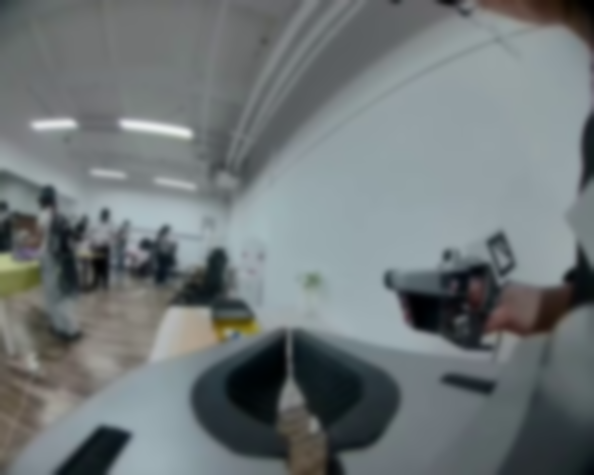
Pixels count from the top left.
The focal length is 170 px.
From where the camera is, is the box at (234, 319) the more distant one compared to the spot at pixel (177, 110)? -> nope
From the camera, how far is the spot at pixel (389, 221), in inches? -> 30 in
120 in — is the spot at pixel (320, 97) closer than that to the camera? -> yep
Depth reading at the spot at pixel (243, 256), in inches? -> 80 in
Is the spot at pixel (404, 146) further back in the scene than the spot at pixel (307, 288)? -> nope
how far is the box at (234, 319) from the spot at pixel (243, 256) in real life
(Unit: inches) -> 54 in
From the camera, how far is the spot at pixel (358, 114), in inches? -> 40 in
